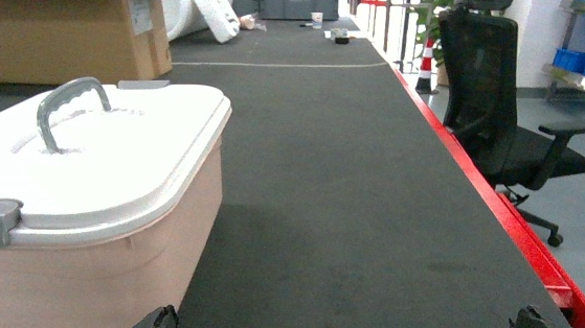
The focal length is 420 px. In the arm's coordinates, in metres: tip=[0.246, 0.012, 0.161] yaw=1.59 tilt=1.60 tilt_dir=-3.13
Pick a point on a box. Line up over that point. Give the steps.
Box: at (77, 268)
Going straight down, the gripper lands: below the picture
Error right in the picture ≈ -0.167 m
Error up in the picture ≈ 0.160 m
Picture right, in the arm's axes = (cos(yaw), sin(yaw)) = (cos(1.59), sin(1.59)) = (-0.019, 1.000)
Picture up, in the arm's axes = (-sin(yaw), cos(yaw)) = (-1.000, -0.019)
Move = error right × picture right + error up × picture up = -0.167 × (-0.019, 1.000) + 0.160 × (-1.000, -0.019) = (-0.157, -0.170) m
Goal = tip + move = (0.246, 0.012) + (-0.157, -0.170) = (0.089, -0.158) m
Distance to move = √((-0.157)² + (-0.170)²) = 0.231 m
Already lined up (within 0.02 m)? 0.231 ≥ 0.02, so no
